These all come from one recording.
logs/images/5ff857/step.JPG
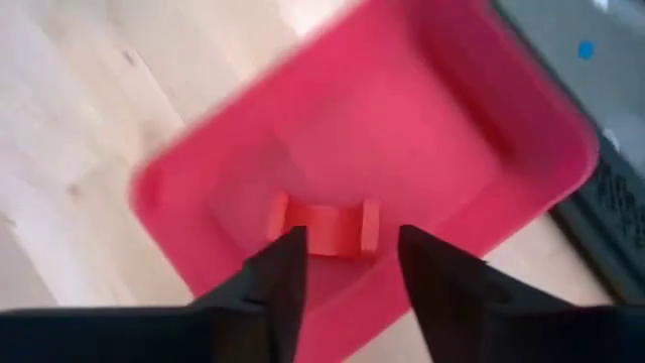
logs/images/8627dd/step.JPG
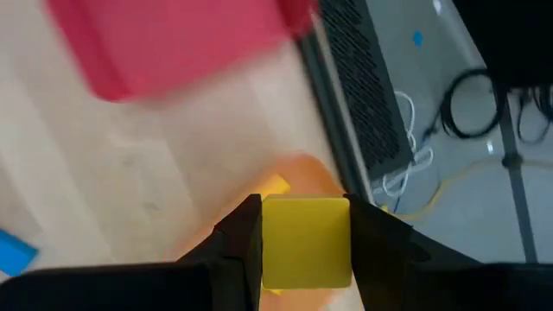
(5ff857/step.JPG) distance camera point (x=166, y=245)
~155 millimeters.
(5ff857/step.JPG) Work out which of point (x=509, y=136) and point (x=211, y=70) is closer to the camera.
Point (x=509, y=136).
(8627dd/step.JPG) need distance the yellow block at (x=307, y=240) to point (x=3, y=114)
~307 millimeters.
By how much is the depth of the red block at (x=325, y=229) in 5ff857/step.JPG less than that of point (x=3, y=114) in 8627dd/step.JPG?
53 millimeters.
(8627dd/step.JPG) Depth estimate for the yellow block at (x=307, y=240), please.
~90 millimeters.
